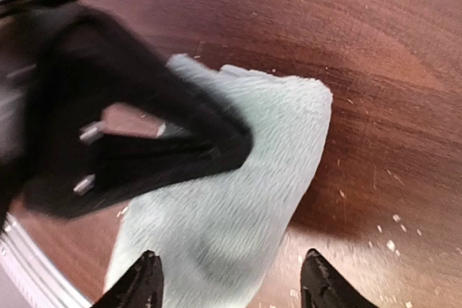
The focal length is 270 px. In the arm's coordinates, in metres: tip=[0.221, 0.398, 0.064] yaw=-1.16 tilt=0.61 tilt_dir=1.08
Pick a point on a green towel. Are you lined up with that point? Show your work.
Green towel: pixel (266, 169)
Where the gripper would land if lowered vertically: (241, 252)
Error right in the picture ≈ 0.008 m
Error up in the picture ≈ 0.034 m
Picture right, in the arm's axes = (cos(yaw), sin(yaw)) = (cos(-1.16), sin(-1.16)) = (0.399, -0.917)
Picture up, in the arm's axes = (-sin(yaw), cos(yaw)) = (0.917, 0.399)
Move = error right × picture right + error up × picture up = 0.008 × (0.399, -0.917) + 0.034 × (0.917, 0.399) = (0.034, 0.006) m
New position = tip + move = (0.221, 0.398) + (0.034, 0.006) = (0.255, 0.404) m
Distance to move = √(0.034² + 0.006²) = 0.035 m
Lined up (within 0.02 m)? 0.035 ≥ 0.02, so no
